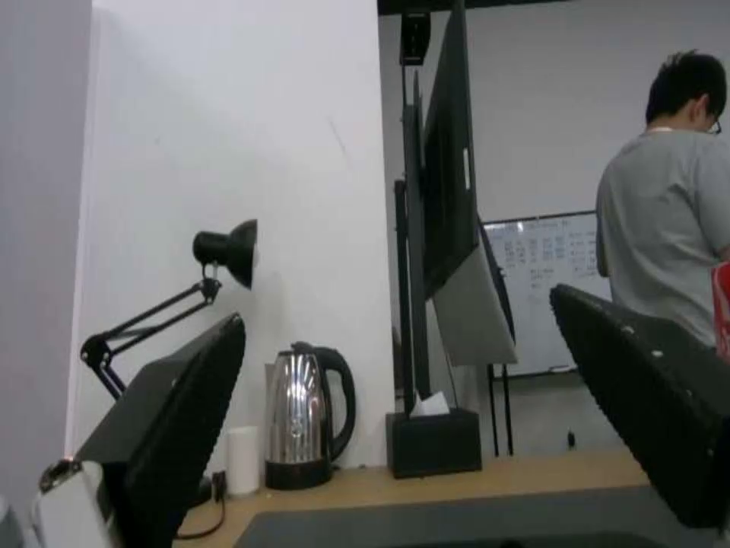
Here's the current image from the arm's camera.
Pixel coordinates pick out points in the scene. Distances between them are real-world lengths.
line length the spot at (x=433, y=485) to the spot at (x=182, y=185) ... 86 centimeters
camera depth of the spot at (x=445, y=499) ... 66 centimeters
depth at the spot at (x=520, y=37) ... 320 centimeters
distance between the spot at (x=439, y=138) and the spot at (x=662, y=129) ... 76 centimeters
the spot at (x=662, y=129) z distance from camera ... 118 centimeters
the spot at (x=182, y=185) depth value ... 101 centimeters
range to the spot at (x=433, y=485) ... 73 centimeters
